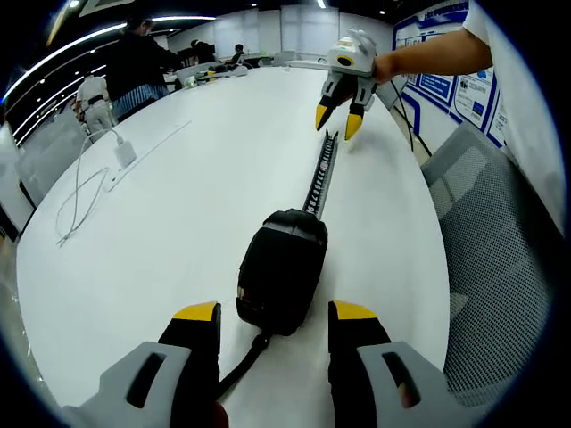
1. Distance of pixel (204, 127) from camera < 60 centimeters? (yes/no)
yes
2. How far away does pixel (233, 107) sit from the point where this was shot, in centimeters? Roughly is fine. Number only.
48
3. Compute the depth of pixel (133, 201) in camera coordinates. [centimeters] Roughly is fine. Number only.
24
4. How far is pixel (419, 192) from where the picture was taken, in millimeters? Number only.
252
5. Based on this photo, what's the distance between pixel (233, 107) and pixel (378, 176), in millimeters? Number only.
453
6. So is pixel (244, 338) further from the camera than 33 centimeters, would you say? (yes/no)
no
